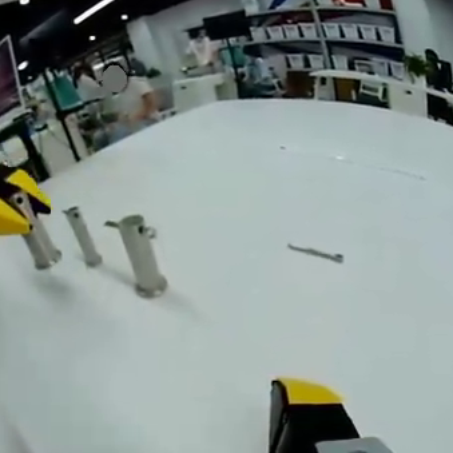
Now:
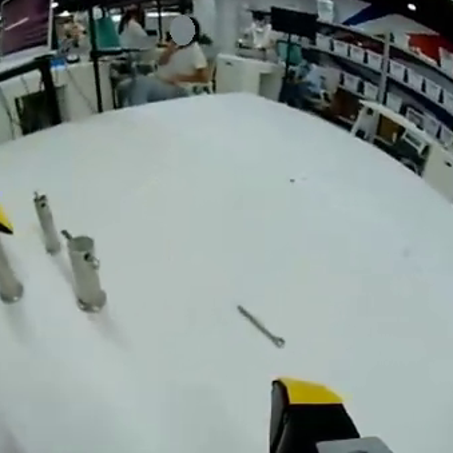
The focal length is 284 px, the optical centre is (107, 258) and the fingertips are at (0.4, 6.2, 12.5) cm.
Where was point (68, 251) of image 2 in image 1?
[116, 246]
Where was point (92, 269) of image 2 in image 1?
[149, 241]
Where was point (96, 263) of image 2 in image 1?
[152, 233]
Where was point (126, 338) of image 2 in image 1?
[199, 309]
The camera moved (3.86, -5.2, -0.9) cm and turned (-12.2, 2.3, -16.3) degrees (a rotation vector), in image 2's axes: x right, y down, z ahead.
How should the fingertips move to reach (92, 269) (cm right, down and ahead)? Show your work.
Same point in image 1: (149, 241)
Lens distortion: small
With the camera's turn undone = (149, 241) rotated by (12.2, -2.3, 16.3) degrees = (151, 191)
Parallax in y = 191 - 269 = -78 px
Pixels from centre = 191 - 258 = -67 px
Depth = (focal length * move down - pixels from centre * move ahead) / parallax = (284 * (-5.2) - (-67) * (-0.9)) / (-78) = (-1476.8 - 60.3) / (-78) = -1537.1 / (-78) = 19.7 cm
Right of the camera = (x - centre x) * depth / focal length = (92 - 107) * 19.7 / 284 = -1.0 cm
Down from the camera = (y - centre y) * depth / focal length = (269 - 258) * 19.7 / 284 = 0.8 cm
From the fingertips = (right, down, depth) - fingertips = (-1.0, 0.8, 19.7) - (0.4, 6.2, 12.5) = (-1.4, -5.4, 7.2) cm
Would closing now pinch that exact spot? no
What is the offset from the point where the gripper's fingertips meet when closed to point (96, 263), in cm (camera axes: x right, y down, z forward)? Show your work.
Same point in image 1: (152, 233)
Lens distortion: small
With the camera's turn undone = (152, 233) rotated by (12.2, -2.3, 16.3) degrees = (156, 184)
Parallax in y = 184 - 263 = -79 px
Pixels from centre = 184 - 258 = -74 px
Depth = (focal length * move down - pixels from centre * move ahead) / parallax = (284 * (-5.2) - (-74) * (-0.9)) / (-79) = (-1476.8 - 66.6) / (-79) = -1543.4 / (-79) = 19.5 cm
Right of the camera = (x - centre x) * depth / focal length = (96 - 107) * 19.5 / 284 = -0.8 cm
Down from the camera = (y - centre y) * depth / focal length = (263 - 258) * 19.5 / 284 = 0.3 cm
From the fingertips = (right, down, depth) - fingertips = (-0.8, 0.3, 19.5) - (0.4, 6.2, 12.5) = (-1.2, -5.9, 7.0) cm
Would closing now pinch that exact spot? no
